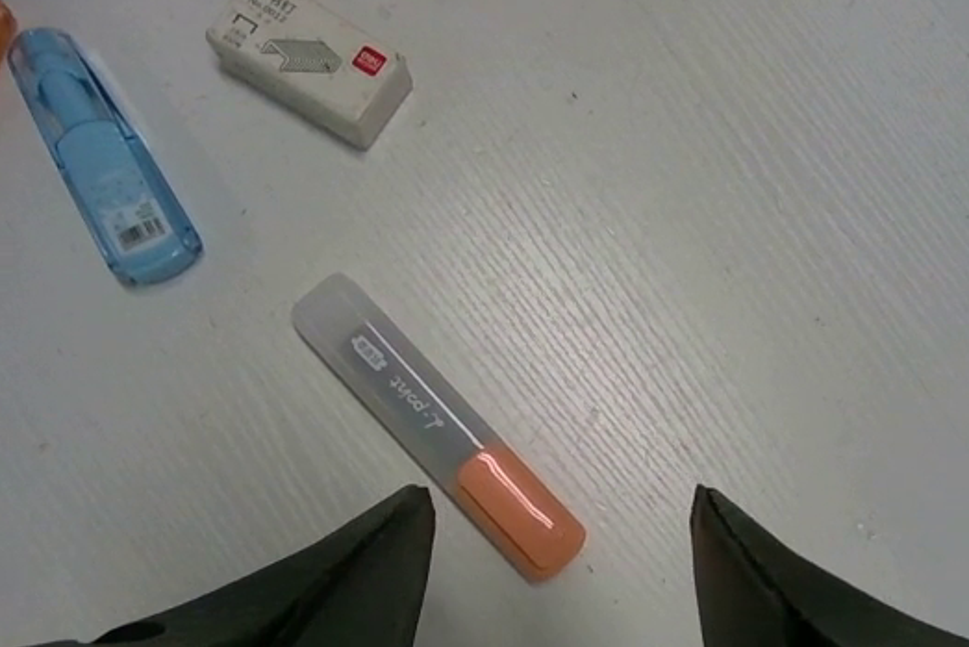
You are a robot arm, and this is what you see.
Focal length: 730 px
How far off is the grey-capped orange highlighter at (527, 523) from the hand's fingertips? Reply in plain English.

The distance from the fingertips to the grey-capped orange highlighter is 7.8 cm.

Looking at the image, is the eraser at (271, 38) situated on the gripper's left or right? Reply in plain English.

The side of the gripper that the eraser at (271, 38) is on is the left.

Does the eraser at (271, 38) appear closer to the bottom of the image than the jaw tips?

No.

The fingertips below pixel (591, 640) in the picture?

No.

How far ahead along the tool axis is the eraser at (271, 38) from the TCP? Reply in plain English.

The forward distance from the fingertips along the gripper's axis to the eraser at (271, 38) is 15.6 cm.

